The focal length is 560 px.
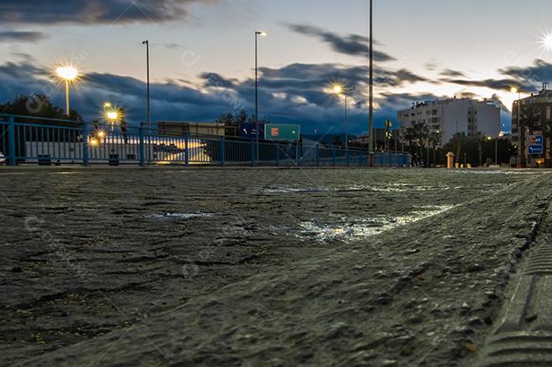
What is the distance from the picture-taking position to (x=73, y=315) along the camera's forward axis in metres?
1.62

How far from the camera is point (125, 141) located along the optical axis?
1941 cm

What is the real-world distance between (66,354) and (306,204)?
384cm

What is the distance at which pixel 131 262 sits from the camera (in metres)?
2.31

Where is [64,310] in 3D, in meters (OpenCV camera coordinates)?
(-0.63, 0.37, 1.68)

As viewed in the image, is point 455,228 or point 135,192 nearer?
point 455,228

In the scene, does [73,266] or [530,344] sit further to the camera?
[73,266]

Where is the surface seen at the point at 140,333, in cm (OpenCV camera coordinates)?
(-29, 32, 120)

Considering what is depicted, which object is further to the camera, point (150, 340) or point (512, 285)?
point (512, 285)

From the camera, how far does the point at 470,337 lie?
3.45 feet

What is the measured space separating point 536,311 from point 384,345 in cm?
36

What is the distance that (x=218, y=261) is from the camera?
2310 millimetres

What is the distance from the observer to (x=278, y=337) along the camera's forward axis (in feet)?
3.69

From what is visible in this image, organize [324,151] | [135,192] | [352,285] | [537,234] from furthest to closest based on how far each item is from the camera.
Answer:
[324,151]
[135,192]
[537,234]
[352,285]

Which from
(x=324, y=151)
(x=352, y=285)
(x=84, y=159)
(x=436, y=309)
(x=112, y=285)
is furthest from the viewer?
(x=324, y=151)

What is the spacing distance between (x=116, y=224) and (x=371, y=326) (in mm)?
2592

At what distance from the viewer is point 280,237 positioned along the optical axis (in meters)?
2.96

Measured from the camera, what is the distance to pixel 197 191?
6.49 metres

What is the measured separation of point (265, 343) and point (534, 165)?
83944 mm

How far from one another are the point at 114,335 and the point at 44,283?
91 cm

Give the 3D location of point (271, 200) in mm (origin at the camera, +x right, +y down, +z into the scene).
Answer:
(-34, 162, 5193)

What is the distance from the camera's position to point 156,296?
1775mm

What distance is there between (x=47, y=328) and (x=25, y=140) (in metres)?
16.0
